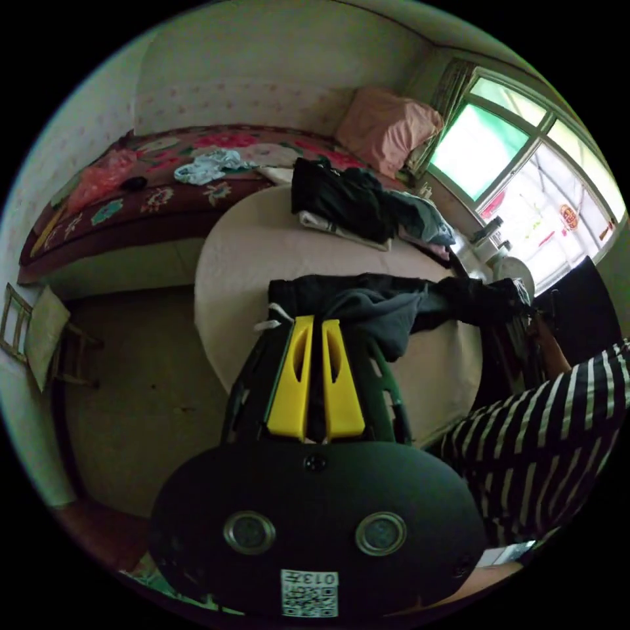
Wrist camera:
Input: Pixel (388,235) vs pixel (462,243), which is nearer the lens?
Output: pixel (388,235)
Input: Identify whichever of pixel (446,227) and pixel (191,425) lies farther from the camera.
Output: pixel (191,425)
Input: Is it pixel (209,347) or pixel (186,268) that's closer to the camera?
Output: pixel (209,347)
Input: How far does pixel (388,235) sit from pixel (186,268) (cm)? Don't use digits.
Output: one hundred seven centimetres
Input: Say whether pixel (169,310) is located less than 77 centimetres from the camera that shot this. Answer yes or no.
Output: no
